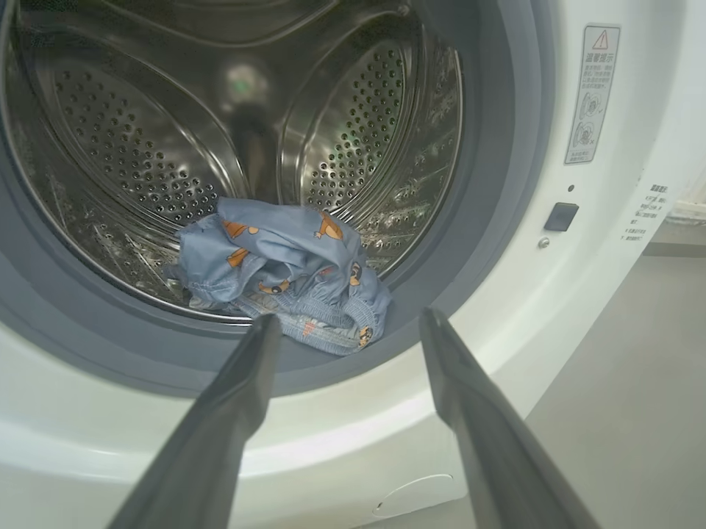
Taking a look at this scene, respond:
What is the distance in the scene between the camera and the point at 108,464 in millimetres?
246

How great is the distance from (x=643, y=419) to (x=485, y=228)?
789mm

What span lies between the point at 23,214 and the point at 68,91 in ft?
1.069

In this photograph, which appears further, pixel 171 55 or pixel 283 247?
pixel 171 55

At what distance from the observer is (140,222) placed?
0.528m

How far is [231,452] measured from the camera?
71mm

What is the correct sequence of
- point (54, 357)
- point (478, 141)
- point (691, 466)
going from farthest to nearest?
point (691, 466)
point (478, 141)
point (54, 357)

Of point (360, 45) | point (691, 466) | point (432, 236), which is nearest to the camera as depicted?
point (432, 236)

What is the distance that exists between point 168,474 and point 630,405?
0.980 m

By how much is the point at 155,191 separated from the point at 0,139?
344 millimetres

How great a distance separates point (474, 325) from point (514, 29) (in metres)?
0.212

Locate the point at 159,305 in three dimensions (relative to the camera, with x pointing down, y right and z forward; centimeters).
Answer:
(3.3, -15.7, 29.1)

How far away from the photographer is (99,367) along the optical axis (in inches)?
8.48

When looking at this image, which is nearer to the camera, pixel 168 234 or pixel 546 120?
pixel 546 120

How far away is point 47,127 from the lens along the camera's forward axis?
1.444 ft

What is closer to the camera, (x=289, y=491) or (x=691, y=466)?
(x=289, y=491)

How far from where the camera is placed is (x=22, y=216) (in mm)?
206

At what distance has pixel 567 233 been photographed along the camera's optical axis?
27.2 cm

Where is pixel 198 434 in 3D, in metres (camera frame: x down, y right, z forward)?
(0.033, -0.030, 0.068)

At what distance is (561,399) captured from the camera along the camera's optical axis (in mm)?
727

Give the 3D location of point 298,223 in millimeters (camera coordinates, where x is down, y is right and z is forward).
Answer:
(-33, -44, 294)

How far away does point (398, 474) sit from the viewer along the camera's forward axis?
14.94 inches

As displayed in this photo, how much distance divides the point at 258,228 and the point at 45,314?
14.0 cm
